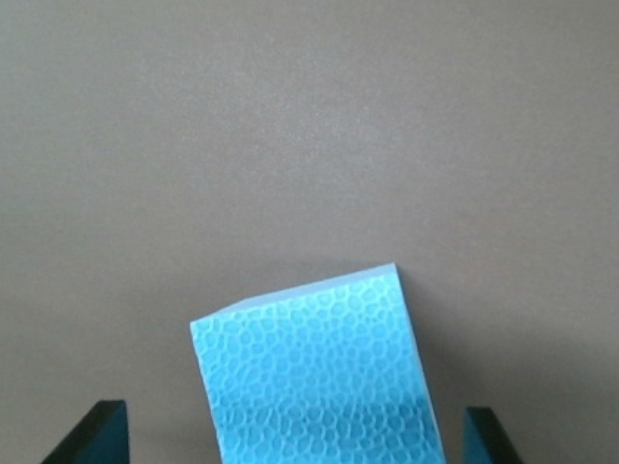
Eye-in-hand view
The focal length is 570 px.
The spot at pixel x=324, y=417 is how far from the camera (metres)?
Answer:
Depth: 0.160 m.
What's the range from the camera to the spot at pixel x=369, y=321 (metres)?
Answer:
Estimated at 0.161 m.
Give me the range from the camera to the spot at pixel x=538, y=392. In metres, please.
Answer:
Its depth is about 0.205 m.
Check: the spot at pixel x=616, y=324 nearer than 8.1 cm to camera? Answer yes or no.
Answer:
no
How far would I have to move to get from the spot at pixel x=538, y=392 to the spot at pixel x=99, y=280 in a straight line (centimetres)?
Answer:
Approximately 17.2 cm.
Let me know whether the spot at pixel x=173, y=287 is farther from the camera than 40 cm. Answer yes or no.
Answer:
no
